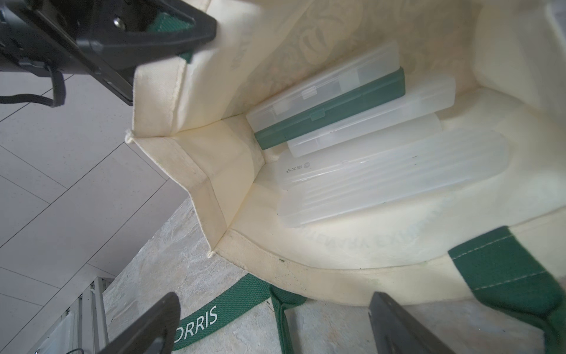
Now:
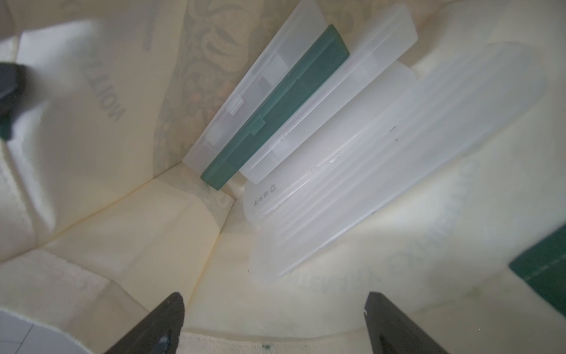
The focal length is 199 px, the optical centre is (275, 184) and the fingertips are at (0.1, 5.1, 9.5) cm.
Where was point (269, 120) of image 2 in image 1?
[328, 114]
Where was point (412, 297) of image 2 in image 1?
[386, 259]
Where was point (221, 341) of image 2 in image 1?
[255, 246]
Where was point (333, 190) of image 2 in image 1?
[357, 181]
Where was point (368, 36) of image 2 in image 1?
[423, 86]
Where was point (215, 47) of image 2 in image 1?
[308, 41]
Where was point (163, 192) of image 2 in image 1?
[227, 133]
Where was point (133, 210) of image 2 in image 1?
[213, 137]
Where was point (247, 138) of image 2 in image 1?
[305, 120]
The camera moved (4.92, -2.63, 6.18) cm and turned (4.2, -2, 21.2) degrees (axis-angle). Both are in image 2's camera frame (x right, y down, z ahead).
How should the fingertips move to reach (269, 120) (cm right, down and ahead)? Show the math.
Same point in image 1: (328, 114)
Lens distortion: small
With the camera's turn undone = (328, 114) rotated by (-4.2, 2, -21.2) degrees = (308, 114)
Disparity in x = 308 - 269 = 39 px
Pixels from centre = 308 - 275 = 33 px
Depth = (focal length * move right - pixels from centre * move ahead) / disparity = (199 * 4.92 - 33 * 6.18) / 39 = (979.08 - 203.94) / 39 = 775.14 / 39 = 19.9 cm
Right of the camera ≈ -0.6 cm
Down from the camera ≈ -6.0 cm
Offset = (right, down, depth) - fingertips = (-0.6, -6.0, 19.9) - (0.1, 5.1, 9.5) = (-0.7, -11.1, 10.4) cm
Between the fingers? no
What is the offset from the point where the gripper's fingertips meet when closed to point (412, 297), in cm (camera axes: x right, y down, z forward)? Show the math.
Same point in image 1: (386, 259)
Lens distortion: small
With the camera's turn undone = (386, 259) rotated by (-4.2, 2, -21.2) degrees = (421, 228)
Disparity in y = 228 - 297 = -69 px
Pixels from centre = 228 - 184 = 44 px
Depth = (focal length * move down - pixels from centre * move ahead) / disparity = (199 * (-2.63) - 44 * 6.18) / (-69) = (-523.37 - 271.92) / (-69) = -795.29 / (-69) = 11.5 cm
Right of the camera ≈ 8.0 cm
Down from the camera ≈ 6.1 cm
Offset = (right, down, depth) - fingertips = (8.0, 6.1, 11.5) - (0.1, 5.1, 9.5) = (7.9, 1.0, 2.0) cm
Between the fingers? no
